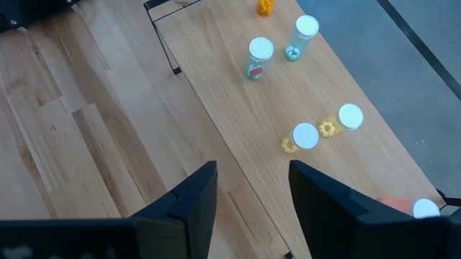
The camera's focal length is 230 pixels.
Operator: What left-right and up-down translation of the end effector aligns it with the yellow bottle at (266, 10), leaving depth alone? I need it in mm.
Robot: right by 32 millimeters, then up by 97 millimeters
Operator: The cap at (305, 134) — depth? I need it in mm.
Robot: approximately 234 millimeters
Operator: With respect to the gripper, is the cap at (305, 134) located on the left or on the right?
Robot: right
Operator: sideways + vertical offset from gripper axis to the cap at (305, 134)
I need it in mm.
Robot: right by 59 millimeters, then down by 31 millimeters
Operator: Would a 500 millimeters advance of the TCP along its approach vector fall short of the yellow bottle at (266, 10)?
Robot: no
